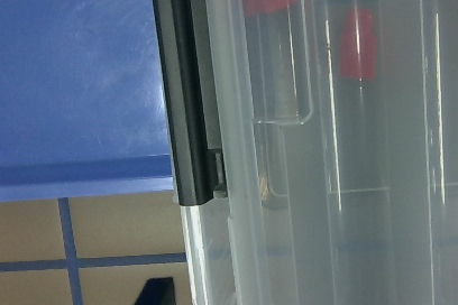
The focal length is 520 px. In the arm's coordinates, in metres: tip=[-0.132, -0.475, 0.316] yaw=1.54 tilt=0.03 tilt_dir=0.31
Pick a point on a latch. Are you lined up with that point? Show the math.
Latch: pixel (181, 43)
Where the gripper would land: (302, 113)
Offset right in the image ≈ -0.070 m
Offset up in the image ≈ 0.072 m
Image right, in the arm's axes = (cos(yaw), sin(yaw)) = (cos(1.54), sin(1.54)) = (0.031, 1.000)
Image up, in the arm's axes = (-sin(yaw), cos(yaw)) = (-1.000, 0.031)
Move = offset right · image right + offset up · image up = -0.070 · (0.031, 1.000) + 0.072 · (-1.000, 0.031) = (-0.074, -0.068) m
Goal = tip + move = (-0.132, -0.475) + (-0.074, -0.068) = (-0.206, -0.543) m
Length of the move = √((-0.074)² + (-0.068)²) = 0.100 m
Lined up (within 0.02 m)? 0.100 ≥ 0.02, so no
